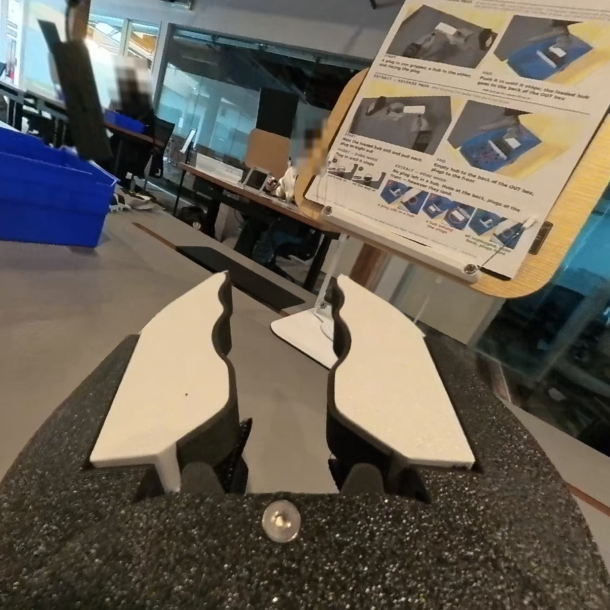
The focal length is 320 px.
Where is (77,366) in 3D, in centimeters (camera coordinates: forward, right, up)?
(22.9, -17.4, -4.7)

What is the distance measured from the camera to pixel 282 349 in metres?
0.38

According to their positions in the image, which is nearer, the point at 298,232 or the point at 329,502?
the point at 329,502

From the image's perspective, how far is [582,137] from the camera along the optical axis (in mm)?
378

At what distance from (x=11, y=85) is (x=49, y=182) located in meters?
4.48

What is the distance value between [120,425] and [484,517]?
0.07 metres

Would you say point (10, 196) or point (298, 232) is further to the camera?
point (298, 232)

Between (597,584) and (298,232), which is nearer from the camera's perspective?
(597,584)

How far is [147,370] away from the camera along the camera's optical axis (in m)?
0.08

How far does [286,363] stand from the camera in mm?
359

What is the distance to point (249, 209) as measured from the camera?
6.600 feet

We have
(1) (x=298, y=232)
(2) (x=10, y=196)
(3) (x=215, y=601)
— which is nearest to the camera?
(3) (x=215, y=601)

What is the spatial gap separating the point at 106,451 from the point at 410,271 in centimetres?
391.5

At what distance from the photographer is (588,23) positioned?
0.39m

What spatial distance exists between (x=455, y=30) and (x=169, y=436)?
0.58 meters

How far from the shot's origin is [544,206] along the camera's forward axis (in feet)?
1.25

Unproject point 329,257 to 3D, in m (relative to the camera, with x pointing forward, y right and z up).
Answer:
(4.096, 0.294, 0.618)

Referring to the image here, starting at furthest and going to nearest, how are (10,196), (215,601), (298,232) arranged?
1. (298,232)
2. (10,196)
3. (215,601)

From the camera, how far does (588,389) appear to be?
2316 millimetres

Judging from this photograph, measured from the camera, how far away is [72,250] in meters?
0.40

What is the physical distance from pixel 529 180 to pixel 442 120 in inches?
5.08

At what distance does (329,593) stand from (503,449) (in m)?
0.04

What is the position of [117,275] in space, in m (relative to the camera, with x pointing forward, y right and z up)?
(0.387, -0.240, 0.038)
